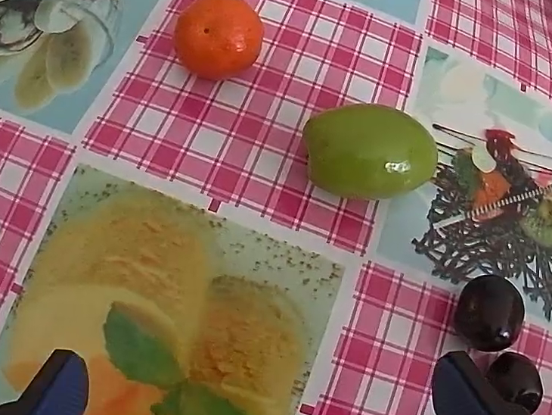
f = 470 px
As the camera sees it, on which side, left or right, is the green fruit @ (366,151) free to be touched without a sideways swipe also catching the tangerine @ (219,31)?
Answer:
Right.
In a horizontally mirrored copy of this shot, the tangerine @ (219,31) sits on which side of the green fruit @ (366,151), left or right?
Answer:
Right.
